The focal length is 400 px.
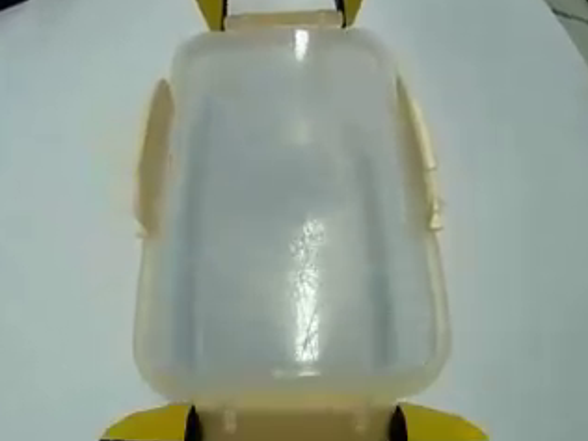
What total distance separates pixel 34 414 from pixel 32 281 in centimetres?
8.0

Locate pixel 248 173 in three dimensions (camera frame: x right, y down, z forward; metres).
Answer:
(-0.022, -0.022, 0.184)

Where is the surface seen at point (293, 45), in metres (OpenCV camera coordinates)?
(-0.001, -0.093, 0.195)

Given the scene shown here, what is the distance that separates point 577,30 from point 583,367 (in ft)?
8.117

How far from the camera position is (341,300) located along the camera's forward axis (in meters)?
0.167

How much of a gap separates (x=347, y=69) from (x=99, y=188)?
165 mm

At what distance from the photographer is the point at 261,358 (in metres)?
0.158

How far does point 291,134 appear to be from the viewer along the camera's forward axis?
0.610 ft

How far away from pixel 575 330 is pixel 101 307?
0.281 m

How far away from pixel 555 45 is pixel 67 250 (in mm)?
454

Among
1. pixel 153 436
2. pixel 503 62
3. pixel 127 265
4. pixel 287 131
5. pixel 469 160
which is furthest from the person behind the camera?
pixel 503 62

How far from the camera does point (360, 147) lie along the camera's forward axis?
18.1 centimetres

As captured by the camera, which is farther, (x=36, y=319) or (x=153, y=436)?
(x=36, y=319)

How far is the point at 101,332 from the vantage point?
190mm

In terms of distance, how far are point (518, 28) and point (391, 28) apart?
5.62 inches

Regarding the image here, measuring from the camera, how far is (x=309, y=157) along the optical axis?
0.601ft

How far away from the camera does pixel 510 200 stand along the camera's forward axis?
0.743 feet

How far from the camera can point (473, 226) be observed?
218 millimetres

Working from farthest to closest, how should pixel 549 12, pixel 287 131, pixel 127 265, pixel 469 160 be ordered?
pixel 549 12 → pixel 469 160 → pixel 127 265 → pixel 287 131

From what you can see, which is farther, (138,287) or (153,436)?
(138,287)

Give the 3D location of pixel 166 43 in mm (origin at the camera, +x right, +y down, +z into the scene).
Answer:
(-103, -143, 285)

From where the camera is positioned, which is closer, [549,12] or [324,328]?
[324,328]

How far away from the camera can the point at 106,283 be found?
20.2cm
